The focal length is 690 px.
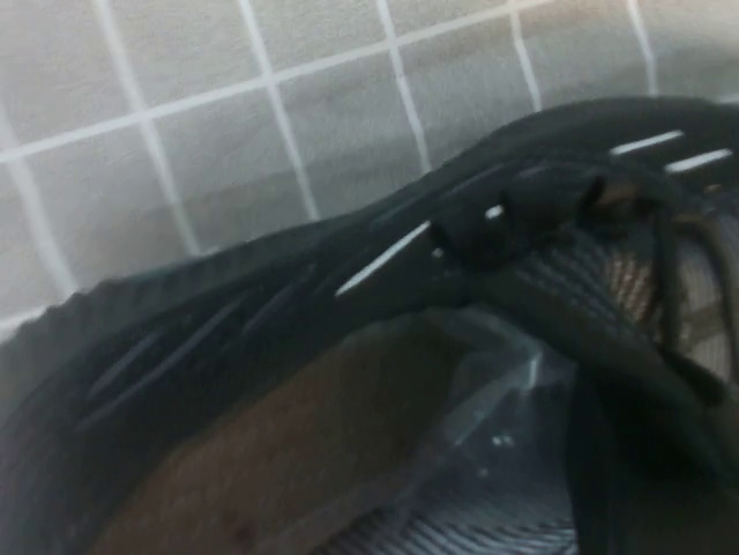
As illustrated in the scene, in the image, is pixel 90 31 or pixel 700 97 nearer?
pixel 90 31

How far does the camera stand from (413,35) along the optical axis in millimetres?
219

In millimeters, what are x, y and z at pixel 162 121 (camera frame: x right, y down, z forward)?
(-60, -50, 213)

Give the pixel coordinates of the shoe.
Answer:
(290, 301)

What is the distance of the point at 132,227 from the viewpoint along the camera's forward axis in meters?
0.216

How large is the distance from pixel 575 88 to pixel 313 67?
3.37 inches

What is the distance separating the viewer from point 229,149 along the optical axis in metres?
0.217

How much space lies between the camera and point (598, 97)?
22.9 cm

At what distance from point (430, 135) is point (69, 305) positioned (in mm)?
124

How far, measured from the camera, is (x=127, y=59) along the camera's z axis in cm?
20.9

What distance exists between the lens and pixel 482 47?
0.222 meters

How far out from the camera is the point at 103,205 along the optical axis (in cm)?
21.4

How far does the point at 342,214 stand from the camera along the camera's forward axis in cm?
22.2

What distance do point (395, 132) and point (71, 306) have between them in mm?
114

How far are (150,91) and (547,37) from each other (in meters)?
0.126

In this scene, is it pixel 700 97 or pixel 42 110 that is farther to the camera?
pixel 700 97

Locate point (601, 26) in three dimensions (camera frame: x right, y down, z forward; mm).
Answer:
(78, -84, 226)
